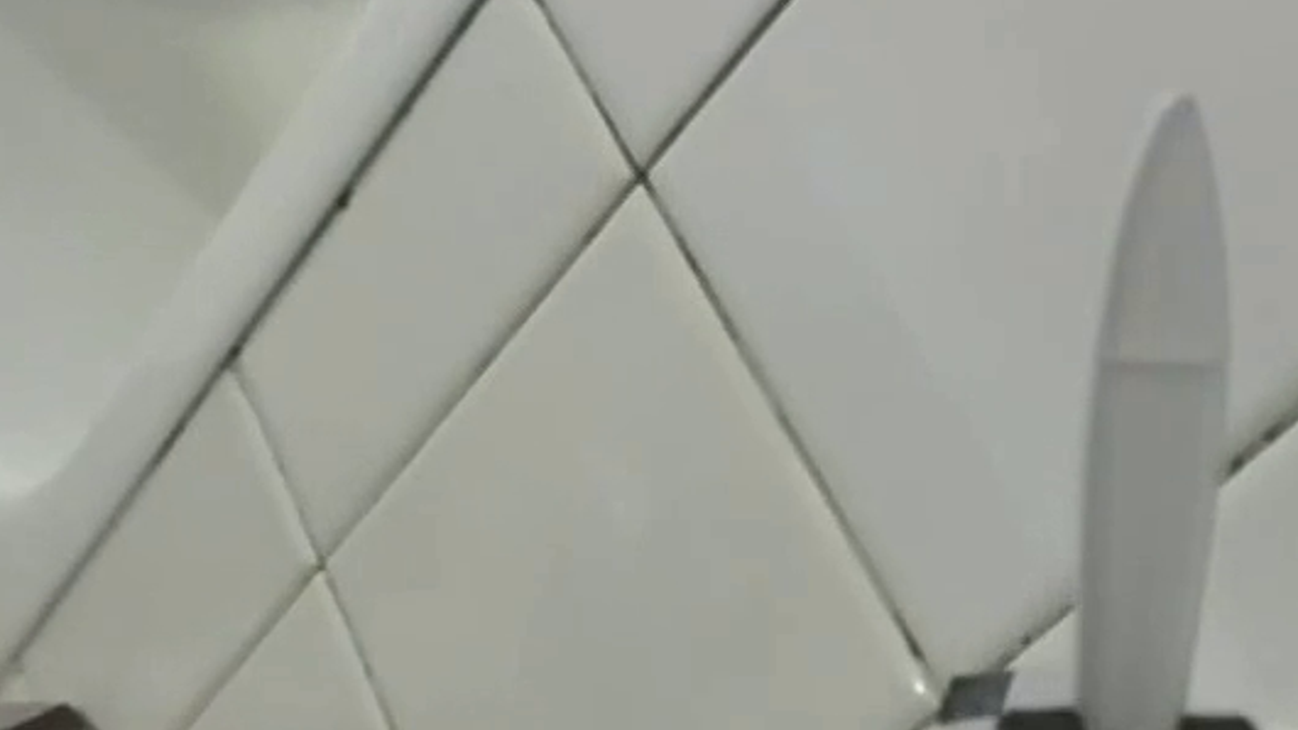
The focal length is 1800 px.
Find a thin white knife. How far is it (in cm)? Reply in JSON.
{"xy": [1162, 368], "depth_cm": 16.2}
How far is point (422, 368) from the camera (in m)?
0.354
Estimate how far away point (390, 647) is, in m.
0.357
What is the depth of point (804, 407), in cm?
29.2
